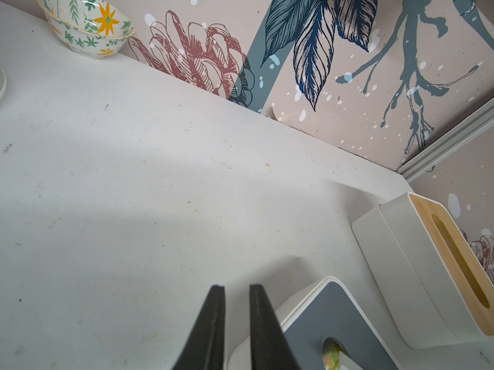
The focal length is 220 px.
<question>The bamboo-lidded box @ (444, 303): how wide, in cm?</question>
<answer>15.0</answer>
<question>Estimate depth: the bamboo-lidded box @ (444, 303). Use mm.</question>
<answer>268</answer>
